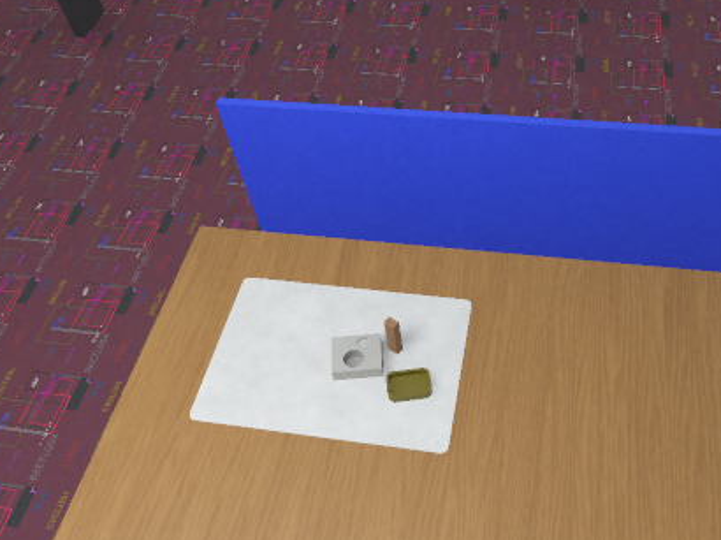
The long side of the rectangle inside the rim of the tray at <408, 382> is 65 mm.
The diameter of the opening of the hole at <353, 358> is 35 mm.
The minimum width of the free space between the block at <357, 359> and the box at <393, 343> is 11 mm.
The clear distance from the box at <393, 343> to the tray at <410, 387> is 42 mm.
